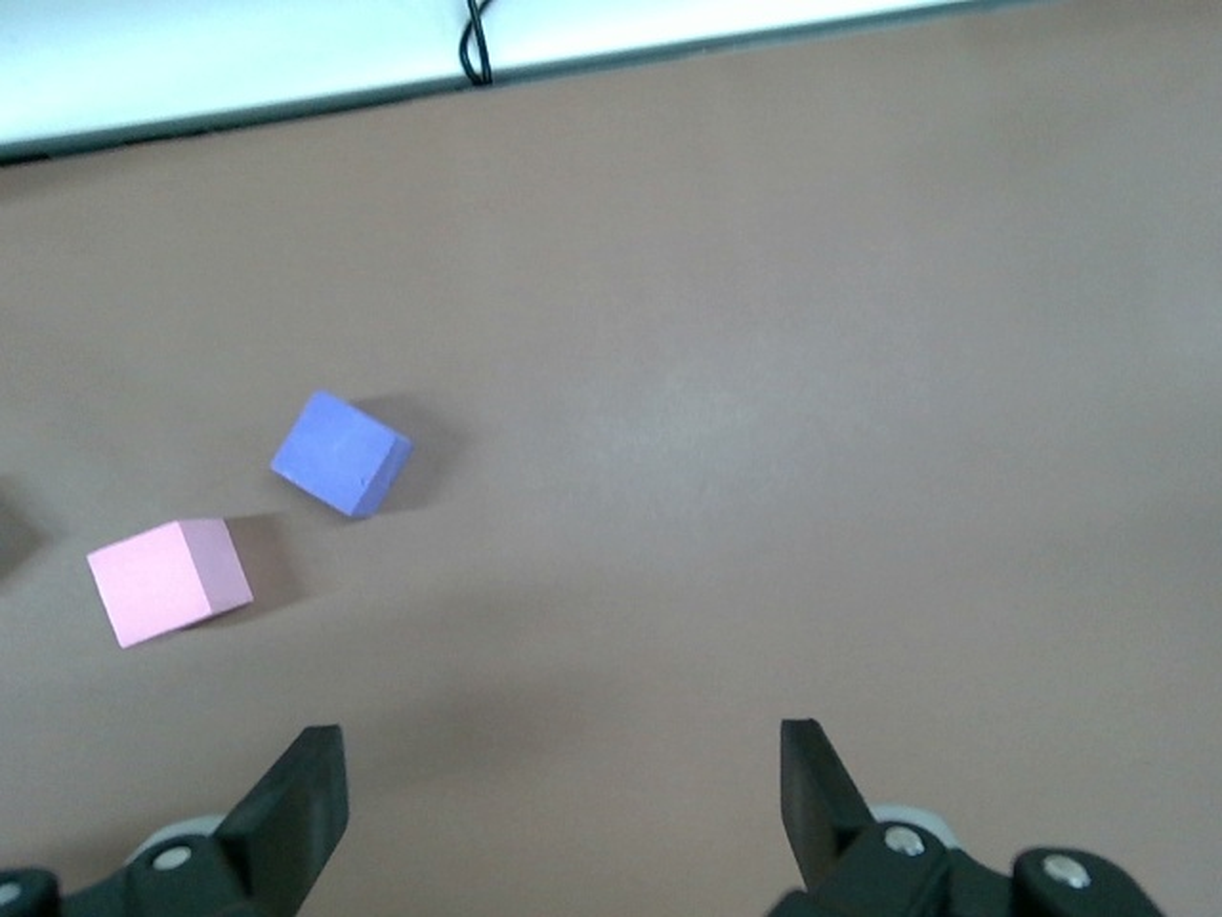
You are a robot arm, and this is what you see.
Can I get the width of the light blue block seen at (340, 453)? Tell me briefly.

Somewhere near 0.071 m.

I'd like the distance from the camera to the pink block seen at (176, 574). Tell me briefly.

0.450 m.

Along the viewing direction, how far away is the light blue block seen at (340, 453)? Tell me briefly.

The depth is 0.461 m.

